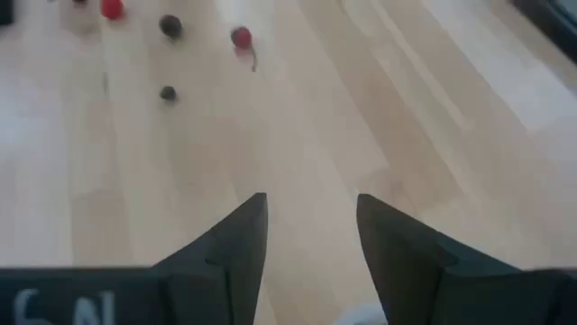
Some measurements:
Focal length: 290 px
estimated depth of the spot at pixel 444,106: 29 centimeters
the spot at pixel 508,33 z-depth: 33 centimeters
shallower of the spot at pixel 543,228 and the spot at pixel 80,60: the spot at pixel 543,228
camera depth of the spot at pixel 428,21: 34 centimeters
